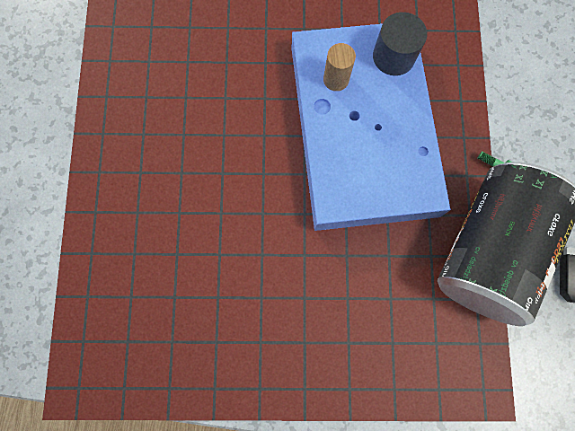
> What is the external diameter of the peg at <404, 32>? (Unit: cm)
about 3.8 centimetres
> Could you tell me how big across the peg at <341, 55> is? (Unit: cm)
about 2.3 centimetres
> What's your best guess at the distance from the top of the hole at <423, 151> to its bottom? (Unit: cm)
about 0.3 centimetres
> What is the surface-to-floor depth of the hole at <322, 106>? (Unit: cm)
about 0.4 centimetres
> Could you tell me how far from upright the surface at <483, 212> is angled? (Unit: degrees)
about 29°
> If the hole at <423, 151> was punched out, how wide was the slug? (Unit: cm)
about 0.9 centimetres
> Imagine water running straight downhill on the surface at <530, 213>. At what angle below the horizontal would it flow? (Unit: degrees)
about 10°
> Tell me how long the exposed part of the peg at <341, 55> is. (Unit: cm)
about 3.8 centimetres
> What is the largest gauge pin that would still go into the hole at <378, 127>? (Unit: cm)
about 0.6 centimetres
